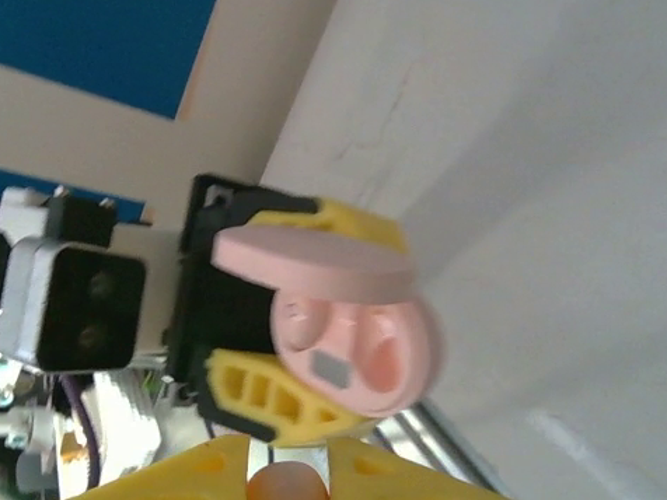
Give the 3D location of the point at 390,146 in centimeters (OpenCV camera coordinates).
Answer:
(5.6, -10.5, 56.7)

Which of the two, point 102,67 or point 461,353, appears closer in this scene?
point 461,353

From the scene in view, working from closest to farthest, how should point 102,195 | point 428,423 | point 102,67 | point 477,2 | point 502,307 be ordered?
point 502,307
point 428,423
point 477,2
point 102,67
point 102,195

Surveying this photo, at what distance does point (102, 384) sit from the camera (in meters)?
0.902

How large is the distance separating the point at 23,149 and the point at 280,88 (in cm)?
34.9

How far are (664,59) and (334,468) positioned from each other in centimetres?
39.4

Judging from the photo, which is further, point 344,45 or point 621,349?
point 344,45

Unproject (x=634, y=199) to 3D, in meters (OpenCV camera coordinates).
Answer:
(0.192, -0.032, 0.371)

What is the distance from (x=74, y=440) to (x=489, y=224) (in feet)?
2.826

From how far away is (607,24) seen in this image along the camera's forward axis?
0.409 meters

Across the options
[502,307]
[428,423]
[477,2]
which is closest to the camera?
[502,307]

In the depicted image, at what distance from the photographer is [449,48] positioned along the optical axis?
0.528 meters

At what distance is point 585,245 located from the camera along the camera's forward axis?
389 millimetres

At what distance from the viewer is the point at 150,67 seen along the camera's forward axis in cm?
68.1

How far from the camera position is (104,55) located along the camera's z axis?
64.8 centimetres

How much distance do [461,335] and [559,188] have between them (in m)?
0.135

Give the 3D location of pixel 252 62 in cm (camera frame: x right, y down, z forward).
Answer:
(-10.9, -25.2, 74.0)

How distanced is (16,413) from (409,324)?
143.0 cm

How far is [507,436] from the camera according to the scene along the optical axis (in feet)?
1.333

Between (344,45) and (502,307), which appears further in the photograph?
(344,45)

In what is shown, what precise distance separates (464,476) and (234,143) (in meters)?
0.541

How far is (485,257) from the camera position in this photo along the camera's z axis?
0.452m

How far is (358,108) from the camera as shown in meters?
0.622
